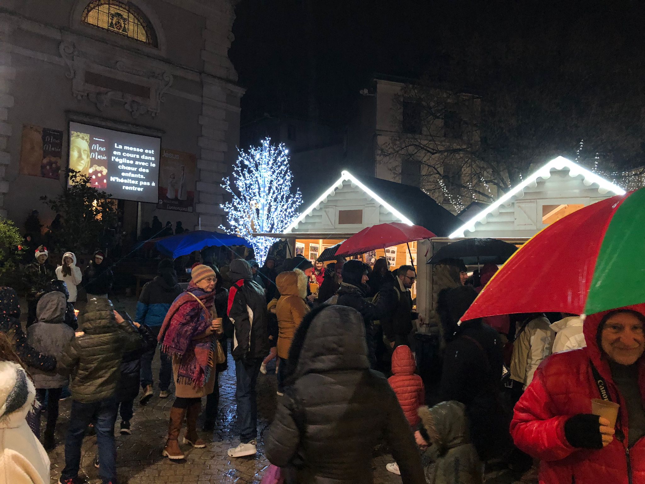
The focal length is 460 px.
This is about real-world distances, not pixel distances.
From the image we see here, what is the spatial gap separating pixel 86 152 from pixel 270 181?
30.6 ft

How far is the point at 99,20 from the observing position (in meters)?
20.2

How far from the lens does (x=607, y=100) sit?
56.7ft

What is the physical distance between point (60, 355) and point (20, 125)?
57.6 feet

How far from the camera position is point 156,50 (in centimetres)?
2203

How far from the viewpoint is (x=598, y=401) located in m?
1.93

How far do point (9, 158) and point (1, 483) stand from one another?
19.6 meters

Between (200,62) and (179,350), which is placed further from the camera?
(200,62)

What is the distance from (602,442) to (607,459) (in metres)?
0.18

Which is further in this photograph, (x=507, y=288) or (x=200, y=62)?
(x=200, y=62)

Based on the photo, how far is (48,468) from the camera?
96.8 inches

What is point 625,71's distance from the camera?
16.9m

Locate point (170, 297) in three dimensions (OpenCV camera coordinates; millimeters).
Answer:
(-2168, 789, 6625)

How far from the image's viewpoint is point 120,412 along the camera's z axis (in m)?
5.63

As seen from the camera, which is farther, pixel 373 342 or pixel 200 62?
pixel 200 62

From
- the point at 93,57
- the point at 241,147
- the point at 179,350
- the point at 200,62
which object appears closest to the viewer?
the point at 179,350

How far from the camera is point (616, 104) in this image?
55.8 feet

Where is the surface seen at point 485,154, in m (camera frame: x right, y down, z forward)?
(7.15, -3.83, 20.38)

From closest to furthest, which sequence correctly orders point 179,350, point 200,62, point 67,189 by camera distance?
point 179,350, point 67,189, point 200,62

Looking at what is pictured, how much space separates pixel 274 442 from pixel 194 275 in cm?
301

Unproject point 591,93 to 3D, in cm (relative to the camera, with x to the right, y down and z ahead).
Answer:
(1016, -562, 1755)

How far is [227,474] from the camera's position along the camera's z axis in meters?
4.54

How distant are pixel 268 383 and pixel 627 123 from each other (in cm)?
1693
